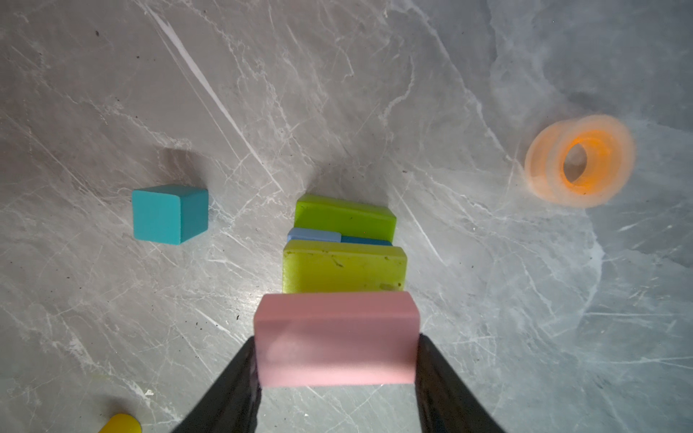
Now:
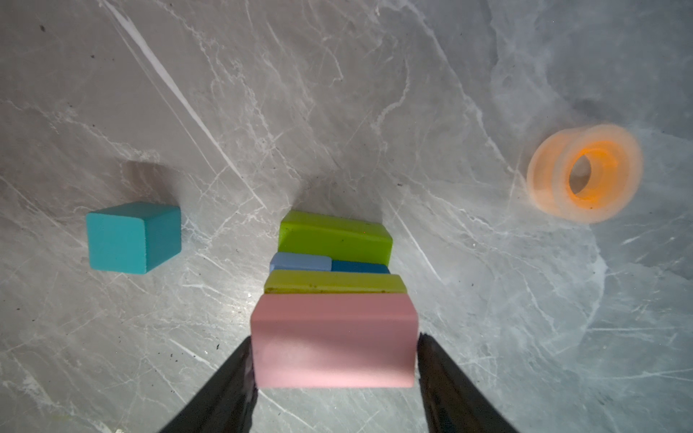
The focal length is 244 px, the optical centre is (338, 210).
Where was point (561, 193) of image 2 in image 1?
[555, 179]
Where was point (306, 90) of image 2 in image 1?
[321, 85]
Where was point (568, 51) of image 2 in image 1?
[564, 47]
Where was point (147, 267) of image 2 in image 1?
[181, 239]
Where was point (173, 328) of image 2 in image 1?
[199, 299]
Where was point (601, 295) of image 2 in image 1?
[599, 280]
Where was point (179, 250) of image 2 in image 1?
[206, 228]
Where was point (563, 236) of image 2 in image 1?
[560, 222]
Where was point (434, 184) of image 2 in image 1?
[436, 171]
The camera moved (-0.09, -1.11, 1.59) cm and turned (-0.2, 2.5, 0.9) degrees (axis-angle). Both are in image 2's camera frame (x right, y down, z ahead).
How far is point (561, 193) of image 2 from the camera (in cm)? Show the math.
Same point in image 1: (555, 179)
Lens distortion: small
With the camera's turn undone = (555, 179) rotated by (0.2, -2.5, -0.9) degrees = (536, 176)
Shift in x = 536 - 561 = -25 px
Pixels from centre = 536 - 338 = 198 px
Depth = (focal length * move right - pixels from centre * move ahead) / shift = (244 * (-0.09) - 198 * 1.59) / (-25) = (-21.96 - 314.82) / (-25) = -336.78 / (-25) = 13.5 cm
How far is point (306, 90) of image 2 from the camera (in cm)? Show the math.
Same point in image 1: (321, 85)
Lens distortion: small, but non-square pixels can throw off triangulation
Depth ≈ 14.3 cm
